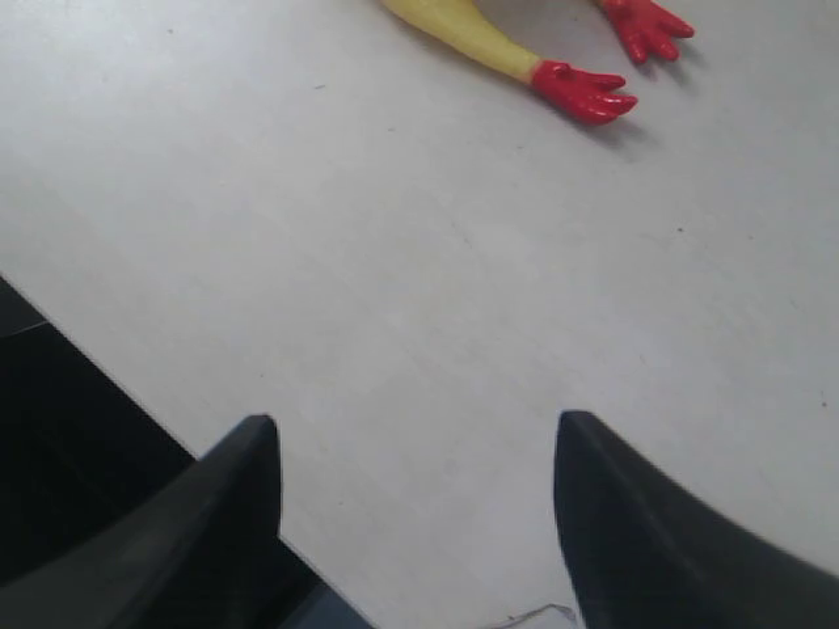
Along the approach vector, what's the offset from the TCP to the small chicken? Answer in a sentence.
Measured along the approach axis, the fingertips are short of the small chicken by 0.220 m.

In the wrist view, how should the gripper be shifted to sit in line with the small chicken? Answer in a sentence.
Pointing the fingers straight at the small chicken calls for a shift of 0.108 m to the right and 0.079 m up.

